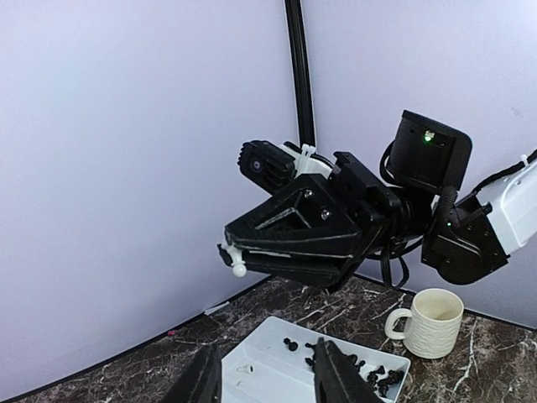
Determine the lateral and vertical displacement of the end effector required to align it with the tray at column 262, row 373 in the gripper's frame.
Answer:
It's 0.1 inches left and 13.0 inches down in the gripper's frame.
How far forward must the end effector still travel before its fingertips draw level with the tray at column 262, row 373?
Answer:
It's 7.9 inches.
